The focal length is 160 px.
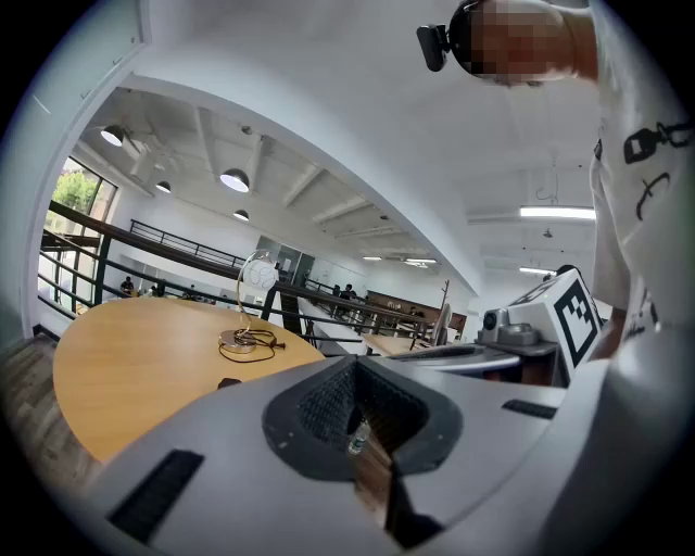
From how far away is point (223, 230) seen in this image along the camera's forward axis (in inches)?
201.78

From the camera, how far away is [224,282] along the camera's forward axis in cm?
499.5

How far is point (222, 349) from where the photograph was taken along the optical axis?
484mm

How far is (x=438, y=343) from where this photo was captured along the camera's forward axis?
85.60 inches

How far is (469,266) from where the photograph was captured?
3.679 metres

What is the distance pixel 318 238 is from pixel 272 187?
8.748 feet

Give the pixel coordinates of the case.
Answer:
(226, 383)

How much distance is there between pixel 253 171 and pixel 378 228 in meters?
4.156

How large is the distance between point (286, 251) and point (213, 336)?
20.598ft

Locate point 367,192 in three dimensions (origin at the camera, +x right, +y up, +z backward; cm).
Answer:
(19.0, 92.2, -166.3)

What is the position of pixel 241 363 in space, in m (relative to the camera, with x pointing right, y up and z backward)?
(-0.371, -0.295, -0.464)

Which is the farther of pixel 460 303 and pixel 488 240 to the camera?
pixel 460 303

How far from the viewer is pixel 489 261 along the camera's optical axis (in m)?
4.172

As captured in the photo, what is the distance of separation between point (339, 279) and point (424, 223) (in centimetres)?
468.1

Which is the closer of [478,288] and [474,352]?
[474,352]

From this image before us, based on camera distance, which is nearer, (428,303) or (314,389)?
(314,389)

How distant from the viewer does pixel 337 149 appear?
129.9 centimetres

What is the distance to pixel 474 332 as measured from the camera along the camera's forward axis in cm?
433.7
